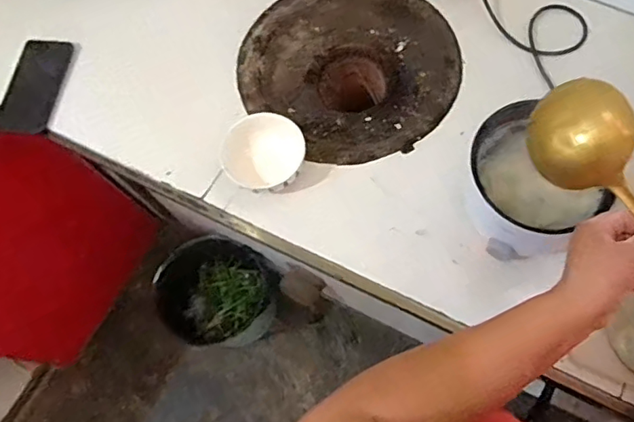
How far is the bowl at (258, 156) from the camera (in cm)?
75.1
